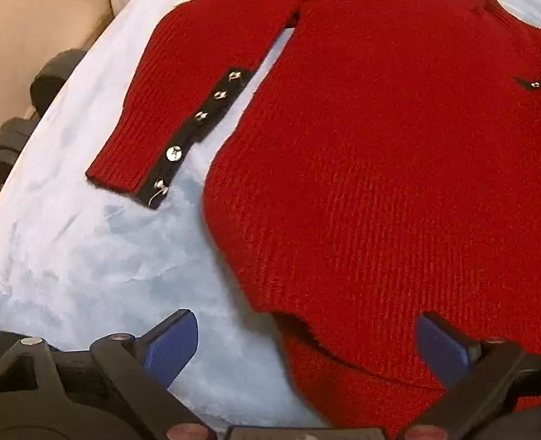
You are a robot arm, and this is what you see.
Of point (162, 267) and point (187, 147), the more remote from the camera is point (187, 147).
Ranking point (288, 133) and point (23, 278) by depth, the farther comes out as point (288, 133).
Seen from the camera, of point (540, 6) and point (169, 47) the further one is point (540, 6).
